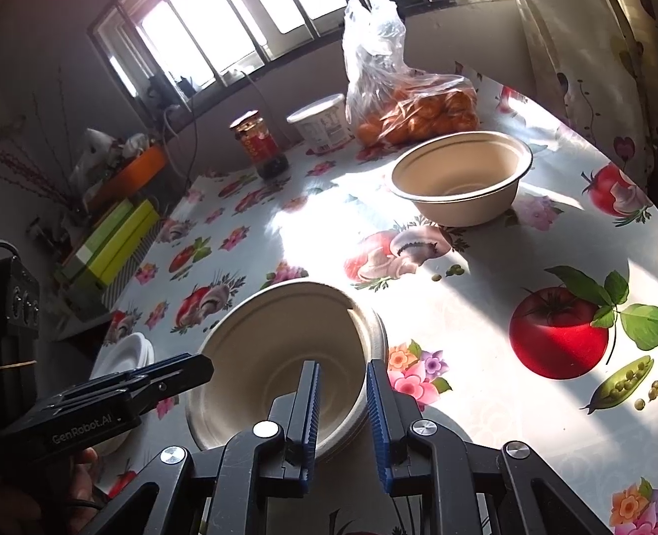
Q: The surface at (444, 358): less than 300 mm from camera? Yes or no?
A: yes
Q: Let me check the distance from the surface at (248, 472) to the surface at (447, 276). Measure in millimeters. Digits only.
A: 200
Q: Need depth of the surface at (473, 92) from the camera. Measure in millimeters. Digits only.
A: 377
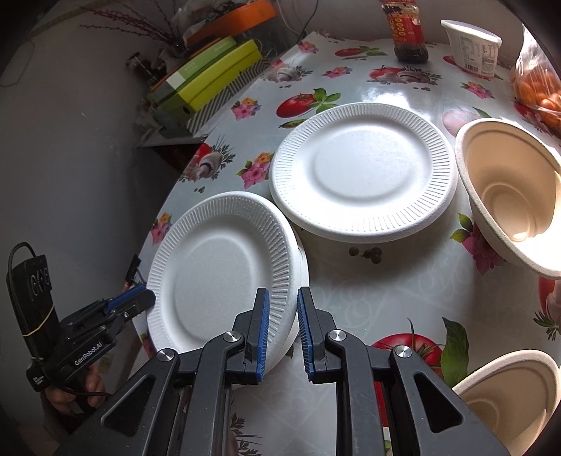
Q: The surface at (216, 210): less than 80 mm from camera? Yes or no?
A: no
Q: Let me check the distance from the surface at (400, 180) to the surface at (162, 195). Measure in millimeters. Digits only.
A: 1137
Q: Need depth of the surface at (171, 320) from the camera. Measure in millimeters. Digits only.
A: 178
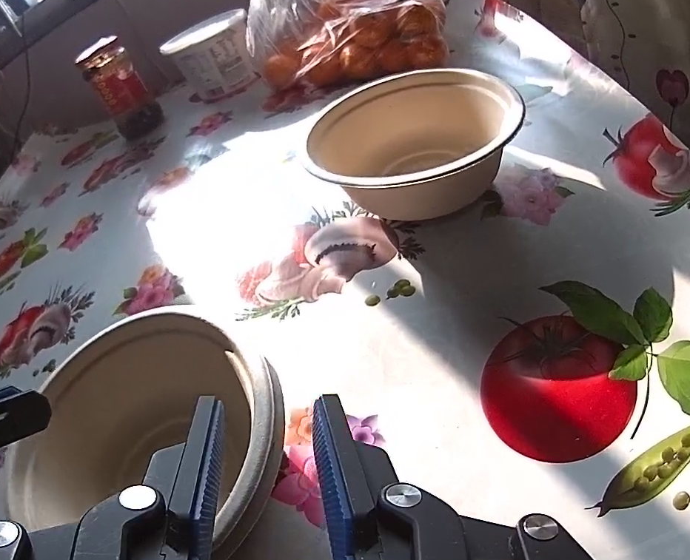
Q: The surface at (124, 24): less than 1000 mm from camera? Yes or no?
A: yes
Q: Let me check the distance from the surface at (124, 24) to the surface at (398, 396). Measure in millimeters. Digits only.
A: 755
Q: Need depth of the surface at (293, 549) from the camera. Measure in millimeters. Digits only.
A: 156
